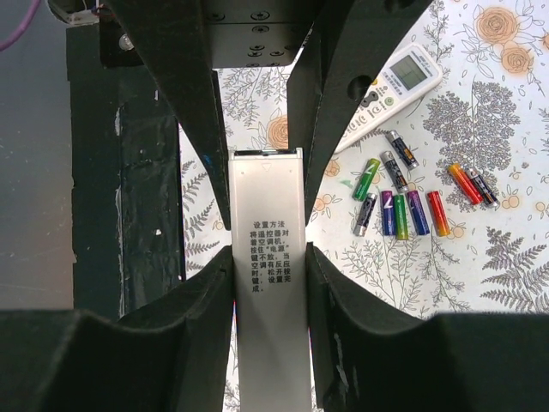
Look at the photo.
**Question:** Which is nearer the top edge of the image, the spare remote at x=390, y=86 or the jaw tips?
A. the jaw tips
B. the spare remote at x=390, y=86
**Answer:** B. the spare remote at x=390, y=86

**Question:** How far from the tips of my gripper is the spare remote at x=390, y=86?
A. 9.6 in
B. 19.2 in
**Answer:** A. 9.6 in

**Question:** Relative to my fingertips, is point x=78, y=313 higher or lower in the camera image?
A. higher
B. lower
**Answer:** B. lower

